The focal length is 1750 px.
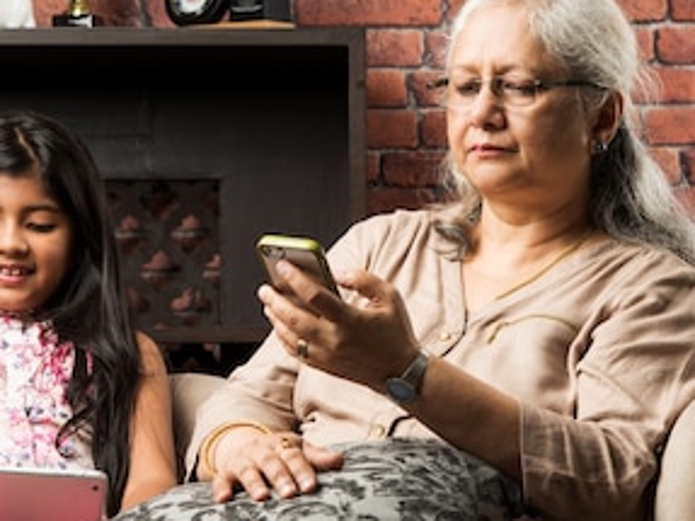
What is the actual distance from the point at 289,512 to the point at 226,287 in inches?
64.6

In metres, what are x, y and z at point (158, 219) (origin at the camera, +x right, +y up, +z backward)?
(-0.36, 0.08, -3.31)

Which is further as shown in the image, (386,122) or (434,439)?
(386,122)

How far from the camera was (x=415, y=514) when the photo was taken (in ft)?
5.44

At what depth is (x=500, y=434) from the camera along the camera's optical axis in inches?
71.1

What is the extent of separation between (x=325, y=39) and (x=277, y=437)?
1273mm

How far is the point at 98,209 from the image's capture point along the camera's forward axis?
2650 mm

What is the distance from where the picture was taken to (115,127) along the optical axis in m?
3.27

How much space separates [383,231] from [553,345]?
0.34 metres

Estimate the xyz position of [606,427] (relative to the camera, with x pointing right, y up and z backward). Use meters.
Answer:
(0.28, -0.18, -1.90)

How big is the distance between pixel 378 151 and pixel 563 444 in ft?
5.04

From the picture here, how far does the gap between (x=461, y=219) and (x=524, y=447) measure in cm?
52

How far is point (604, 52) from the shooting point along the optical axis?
2108mm

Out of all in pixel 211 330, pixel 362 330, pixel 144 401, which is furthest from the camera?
pixel 211 330

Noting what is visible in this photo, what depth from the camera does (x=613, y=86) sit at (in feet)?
6.98

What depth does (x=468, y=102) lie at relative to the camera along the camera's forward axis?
209cm

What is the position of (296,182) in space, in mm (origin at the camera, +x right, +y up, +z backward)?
(-95, 145, -3274)

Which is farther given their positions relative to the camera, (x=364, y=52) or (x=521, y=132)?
(x=364, y=52)

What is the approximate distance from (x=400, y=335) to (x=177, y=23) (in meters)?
1.47

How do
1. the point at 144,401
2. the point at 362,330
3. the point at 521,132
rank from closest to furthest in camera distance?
the point at 362,330
the point at 521,132
the point at 144,401

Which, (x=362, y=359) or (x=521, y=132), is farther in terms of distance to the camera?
(x=521, y=132)

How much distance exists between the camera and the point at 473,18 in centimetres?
212

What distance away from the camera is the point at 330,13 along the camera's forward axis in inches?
130
